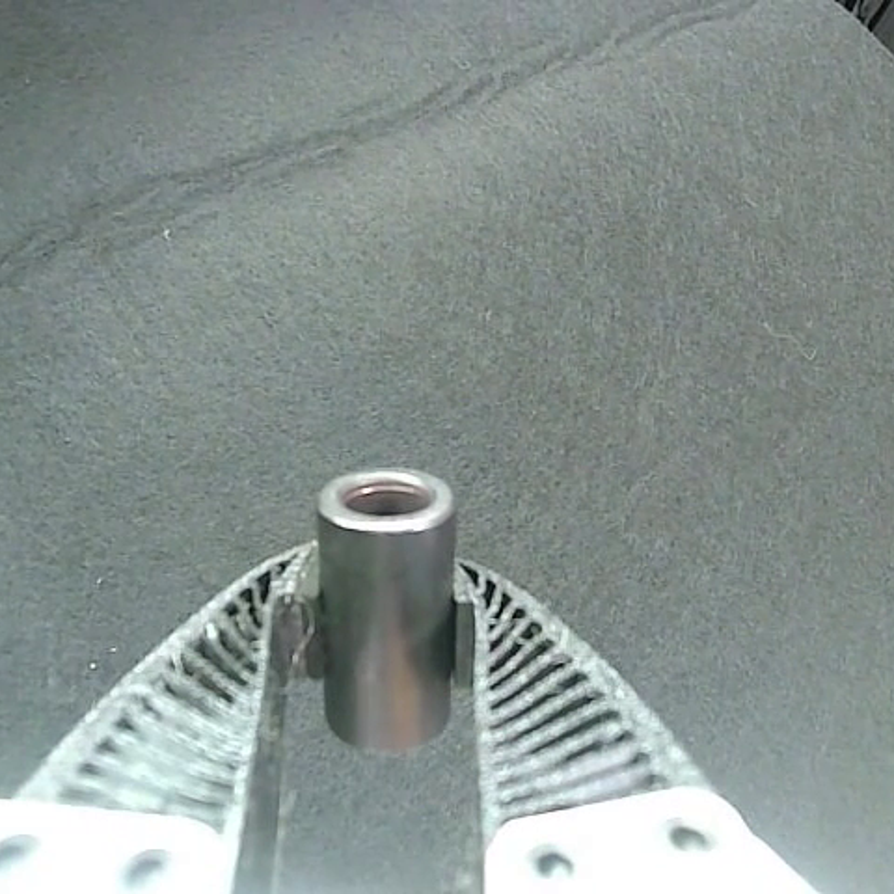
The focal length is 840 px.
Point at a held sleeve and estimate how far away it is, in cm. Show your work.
Position in the image: (386, 561)
Edges: (387, 470), (387, 751)
Apparent size = 751 − 470 = 281 px
Physical size ≈ 4.2 cm
Depth = focal length × physical size / apparent size = 840 × 4.2 / 281 = 12.6 cm
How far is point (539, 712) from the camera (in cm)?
9.6
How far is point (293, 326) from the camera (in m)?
0.269
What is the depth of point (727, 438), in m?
0.291
